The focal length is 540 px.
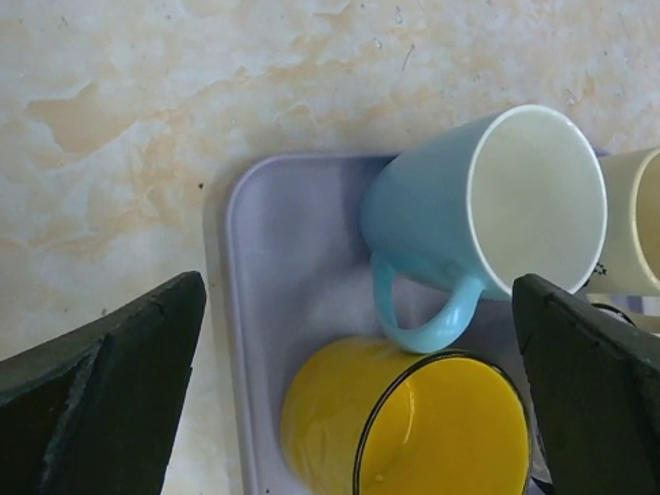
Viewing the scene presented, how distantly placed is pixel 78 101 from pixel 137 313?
15.9 cm

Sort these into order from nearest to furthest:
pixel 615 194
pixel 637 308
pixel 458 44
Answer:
pixel 615 194 → pixel 458 44 → pixel 637 308

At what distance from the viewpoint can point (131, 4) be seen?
0.24 metres

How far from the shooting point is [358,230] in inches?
11.47

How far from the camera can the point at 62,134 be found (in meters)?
0.23

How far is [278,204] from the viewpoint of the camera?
27.0 centimetres

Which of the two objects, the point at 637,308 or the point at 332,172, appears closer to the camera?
the point at 332,172

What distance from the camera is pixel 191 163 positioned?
0.26 m

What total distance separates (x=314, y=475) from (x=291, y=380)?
56mm

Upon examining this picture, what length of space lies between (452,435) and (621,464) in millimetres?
179

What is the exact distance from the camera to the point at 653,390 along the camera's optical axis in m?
0.08

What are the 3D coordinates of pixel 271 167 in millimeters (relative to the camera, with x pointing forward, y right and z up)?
(267, -29, 40)

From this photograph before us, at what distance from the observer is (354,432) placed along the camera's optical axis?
19.7 centimetres

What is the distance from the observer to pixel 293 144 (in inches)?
11.00

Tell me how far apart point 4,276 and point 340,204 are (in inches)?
6.15

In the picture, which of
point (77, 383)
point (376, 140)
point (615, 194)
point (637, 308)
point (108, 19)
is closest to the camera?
point (77, 383)

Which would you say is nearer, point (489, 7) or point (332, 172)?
point (332, 172)

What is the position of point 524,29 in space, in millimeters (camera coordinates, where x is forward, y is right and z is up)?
(359, 136, 153)

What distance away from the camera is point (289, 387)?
0.27m

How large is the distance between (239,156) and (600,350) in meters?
0.21

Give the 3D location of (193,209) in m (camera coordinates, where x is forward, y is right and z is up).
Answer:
(0.255, -0.065, 0.018)

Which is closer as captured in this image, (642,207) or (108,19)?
(108,19)

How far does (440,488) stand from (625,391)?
185 mm
